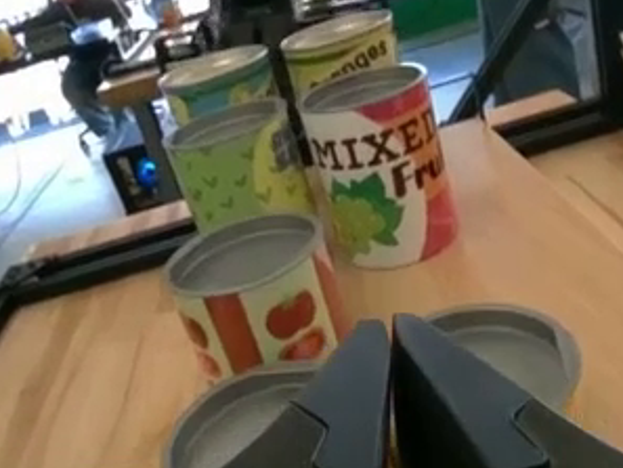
(1) So which is further, point (504, 152) or point (210, 427)?
Solution: Point (504, 152), by depth.
(2) is point (437, 17) closer than 500 cm to the camera
Solution: yes
(3) How far back from point (596, 332) is point (84, 95) along the optical axis?
Solution: Around 340.5 cm, I think.
